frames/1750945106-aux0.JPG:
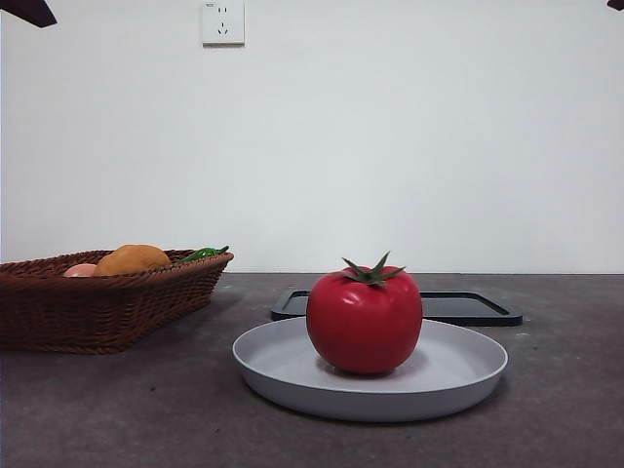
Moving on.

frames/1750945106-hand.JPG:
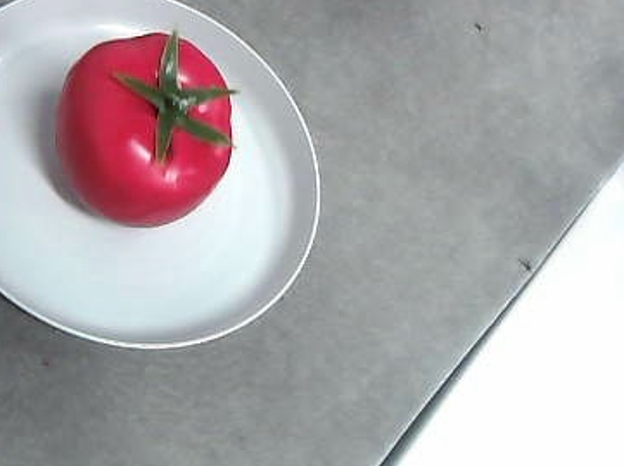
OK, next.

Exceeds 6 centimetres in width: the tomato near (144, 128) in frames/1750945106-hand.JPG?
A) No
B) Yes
B

